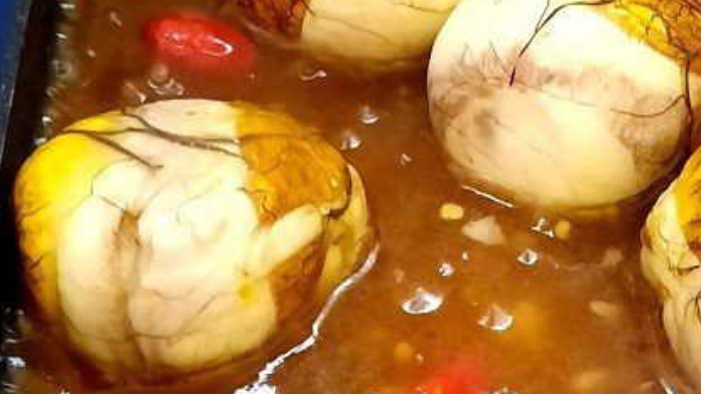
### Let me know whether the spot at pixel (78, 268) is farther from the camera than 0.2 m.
Yes

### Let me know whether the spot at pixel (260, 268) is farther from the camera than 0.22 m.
Yes

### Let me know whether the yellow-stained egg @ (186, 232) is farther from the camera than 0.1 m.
Yes

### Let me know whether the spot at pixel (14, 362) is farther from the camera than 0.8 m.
No

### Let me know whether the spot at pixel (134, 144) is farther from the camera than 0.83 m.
No

